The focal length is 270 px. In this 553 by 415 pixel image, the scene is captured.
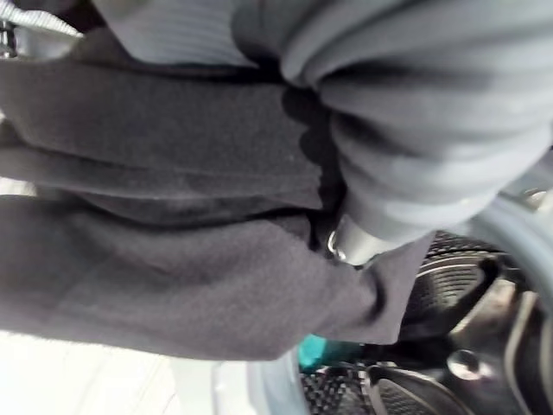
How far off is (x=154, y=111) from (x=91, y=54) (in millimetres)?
27

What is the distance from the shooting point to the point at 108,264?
9.5 centimetres

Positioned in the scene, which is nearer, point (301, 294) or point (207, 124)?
point (207, 124)

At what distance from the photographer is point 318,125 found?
7.8 cm

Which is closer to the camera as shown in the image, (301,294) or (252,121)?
(252,121)

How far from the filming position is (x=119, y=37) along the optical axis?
0.221 feet

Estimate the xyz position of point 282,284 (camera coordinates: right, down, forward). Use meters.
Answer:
(0.000, 0.023, 0.100)

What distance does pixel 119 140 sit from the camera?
80 mm

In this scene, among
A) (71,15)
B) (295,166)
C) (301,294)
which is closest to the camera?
(295,166)

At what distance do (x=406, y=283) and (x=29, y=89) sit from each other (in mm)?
161

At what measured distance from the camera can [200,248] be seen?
0.292 feet

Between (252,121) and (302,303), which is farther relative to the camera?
(302,303)

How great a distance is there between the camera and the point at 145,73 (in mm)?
77

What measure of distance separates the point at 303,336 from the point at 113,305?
0.072m

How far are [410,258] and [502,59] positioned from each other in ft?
0.320

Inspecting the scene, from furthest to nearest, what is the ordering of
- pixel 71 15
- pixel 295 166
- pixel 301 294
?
pixel 71 15 → pixel 301 294 → pixel 295 166

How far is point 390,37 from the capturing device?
0.047 meters

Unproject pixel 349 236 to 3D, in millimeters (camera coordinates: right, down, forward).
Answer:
(22, 4, 88)

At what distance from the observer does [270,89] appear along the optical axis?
76 mm

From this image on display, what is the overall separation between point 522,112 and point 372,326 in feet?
0.372

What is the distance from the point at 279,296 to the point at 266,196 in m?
0.038

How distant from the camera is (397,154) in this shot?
0.062 meters

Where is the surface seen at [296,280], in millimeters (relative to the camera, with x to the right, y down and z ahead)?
(5, 22, 101)
